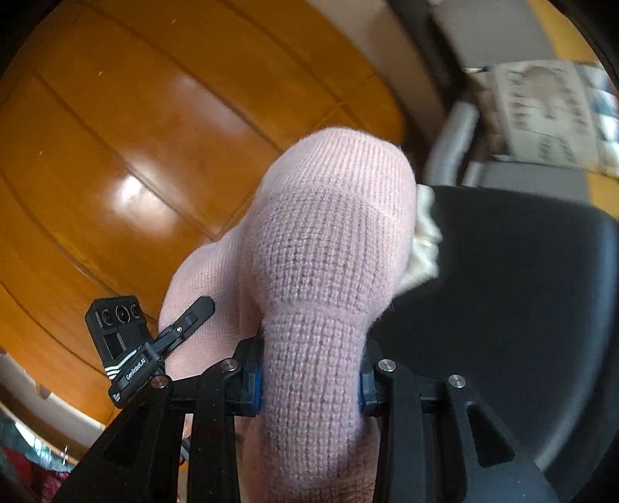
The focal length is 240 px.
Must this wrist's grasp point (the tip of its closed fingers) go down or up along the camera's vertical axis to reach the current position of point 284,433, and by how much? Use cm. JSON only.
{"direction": "down", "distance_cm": 2.8}

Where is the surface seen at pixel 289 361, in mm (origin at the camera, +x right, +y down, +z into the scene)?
(-6, 39, 83)

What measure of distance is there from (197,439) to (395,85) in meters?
1.42

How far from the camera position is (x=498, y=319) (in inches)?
8.01

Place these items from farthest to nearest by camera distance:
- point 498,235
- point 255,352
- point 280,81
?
point 280,81, point 498,235, point 255,352

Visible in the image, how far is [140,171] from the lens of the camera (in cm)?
58.7

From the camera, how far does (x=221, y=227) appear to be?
0.76 meters

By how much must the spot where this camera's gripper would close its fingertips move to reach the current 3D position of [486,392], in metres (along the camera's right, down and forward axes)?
(0.193, 0.107, 0.038)

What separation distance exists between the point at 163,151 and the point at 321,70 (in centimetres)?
72.8

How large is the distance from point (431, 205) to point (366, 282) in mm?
368

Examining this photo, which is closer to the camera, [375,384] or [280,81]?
[375,384]

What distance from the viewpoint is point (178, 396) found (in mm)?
71

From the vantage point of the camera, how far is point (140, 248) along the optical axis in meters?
0.63

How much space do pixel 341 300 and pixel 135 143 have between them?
32.53 inches

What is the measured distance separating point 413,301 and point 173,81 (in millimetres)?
951

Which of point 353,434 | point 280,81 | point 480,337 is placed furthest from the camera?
point 280,81

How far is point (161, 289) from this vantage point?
0.69m

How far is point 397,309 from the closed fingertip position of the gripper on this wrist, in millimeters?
242

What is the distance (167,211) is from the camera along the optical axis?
656mm

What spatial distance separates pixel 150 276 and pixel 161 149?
41.6 cm

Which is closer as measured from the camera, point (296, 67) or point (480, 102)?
point (480, 102)

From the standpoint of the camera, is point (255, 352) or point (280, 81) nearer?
point (255, 352)

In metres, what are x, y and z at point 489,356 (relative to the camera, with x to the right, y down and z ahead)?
(0.206, 0.110, 0.189)

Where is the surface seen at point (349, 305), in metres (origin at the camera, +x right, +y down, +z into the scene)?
(0.018, 0.019, 0.093)

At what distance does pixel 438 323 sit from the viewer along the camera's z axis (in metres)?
0.27

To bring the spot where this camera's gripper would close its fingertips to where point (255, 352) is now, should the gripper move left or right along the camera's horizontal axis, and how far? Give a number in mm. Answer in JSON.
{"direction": "left", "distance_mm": 22}

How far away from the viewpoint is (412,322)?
0.970ft
